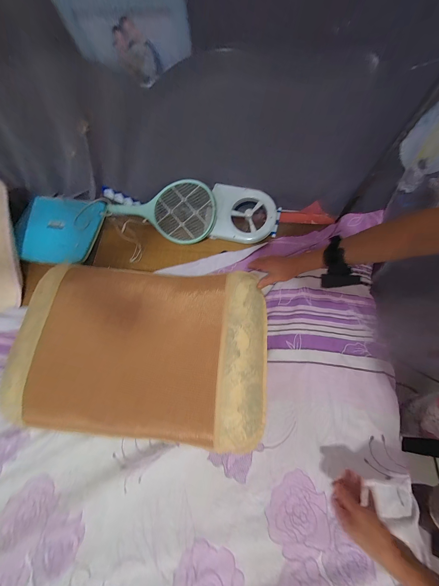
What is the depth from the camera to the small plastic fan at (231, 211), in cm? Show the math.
Edge pixels: (216, 215), (277, 215)
Real size across the view: about 20.2 cm
Size in the image = 277 - 216 = 61 px
Focal length: about 210 px
Distance from the camera = focal length * real size / size in the image = 210 * 20.2 / 61 = 69.5 cm
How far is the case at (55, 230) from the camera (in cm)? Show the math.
Edge pixels: (15, 230), (100, 230)
Real size across the view: about 29.5 cm
Size in the image = 100 - 15 = 85 px
Distance from the camera = focal length * real size / size in the image = 210 * 29.5 / 85 = 72.9 cm
